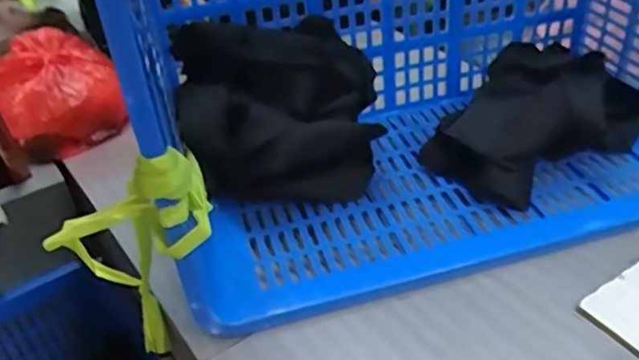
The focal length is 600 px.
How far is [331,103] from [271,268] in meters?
0.19

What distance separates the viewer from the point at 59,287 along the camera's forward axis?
83.2cm

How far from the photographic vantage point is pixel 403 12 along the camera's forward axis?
769mm

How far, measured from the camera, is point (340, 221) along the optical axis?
0.67m

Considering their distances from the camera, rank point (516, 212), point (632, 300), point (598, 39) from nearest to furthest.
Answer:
point (632, 300), point (516, 212), point (598, 39)

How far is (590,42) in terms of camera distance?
0.84 metres

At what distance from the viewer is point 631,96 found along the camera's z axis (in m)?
0.70

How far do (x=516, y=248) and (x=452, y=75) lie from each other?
1.001 feet

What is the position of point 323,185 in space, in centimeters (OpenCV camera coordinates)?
(0.4, 0.7, 70.8)

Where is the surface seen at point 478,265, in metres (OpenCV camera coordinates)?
(0.159, 0.085, 0.602)

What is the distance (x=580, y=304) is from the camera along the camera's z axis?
563 millimetres

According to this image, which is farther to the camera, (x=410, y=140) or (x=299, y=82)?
(x=410, y=140)

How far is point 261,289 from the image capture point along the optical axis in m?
0.60

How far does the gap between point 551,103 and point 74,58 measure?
65.3 centimetres

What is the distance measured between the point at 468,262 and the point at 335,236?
143mm

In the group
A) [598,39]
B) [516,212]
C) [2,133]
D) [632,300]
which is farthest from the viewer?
[598,39]

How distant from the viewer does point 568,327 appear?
541 mm

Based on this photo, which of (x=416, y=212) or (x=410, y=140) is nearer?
(x=416, y=212)

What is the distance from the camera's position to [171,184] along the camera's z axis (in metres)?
0.46

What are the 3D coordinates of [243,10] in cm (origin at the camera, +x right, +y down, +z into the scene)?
(-8.8, -19.7, 70.0)

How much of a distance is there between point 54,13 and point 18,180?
358 mm

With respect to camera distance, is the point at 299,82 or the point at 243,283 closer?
the point at 243,283

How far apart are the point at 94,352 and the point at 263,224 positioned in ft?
1.30
